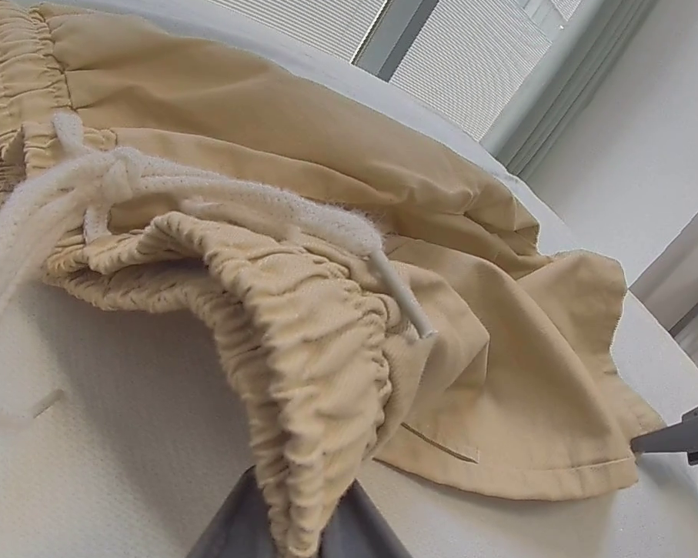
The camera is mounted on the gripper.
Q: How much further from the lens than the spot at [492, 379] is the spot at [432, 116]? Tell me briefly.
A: About 101.9 centimeters.
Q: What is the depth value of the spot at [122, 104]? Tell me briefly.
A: Its depth is about 11.5 centimeters.
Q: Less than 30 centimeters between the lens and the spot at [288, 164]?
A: Yes.
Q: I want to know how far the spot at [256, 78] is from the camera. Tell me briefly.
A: Estimated at 13.2 centimeters.
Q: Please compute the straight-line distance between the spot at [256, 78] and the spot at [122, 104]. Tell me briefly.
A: ~4.9 centimeters
